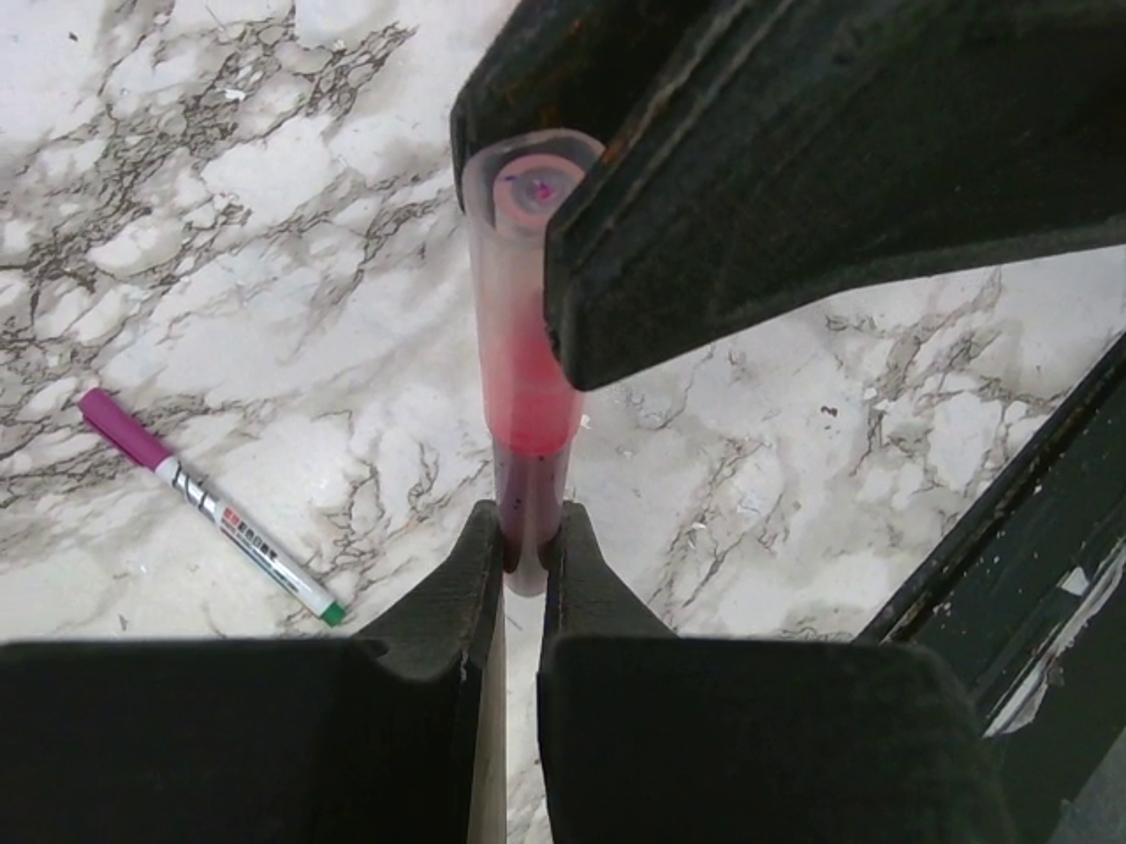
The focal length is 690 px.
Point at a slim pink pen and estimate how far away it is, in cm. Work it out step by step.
Position in the image: (102, 414)
Opposite edges: (85, 398), (338, 621)
Apparent size = sqrt((338 - 85)**2 + (621 - 398)**2) = 337 px
Real size ~ 14.2 cm
Depth = focal length * real size / apparent size = 690 * 14.2 / 337 = 29.1 cm
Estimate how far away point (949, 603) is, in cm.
36.2
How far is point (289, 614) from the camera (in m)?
0.30
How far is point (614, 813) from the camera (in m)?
0.03
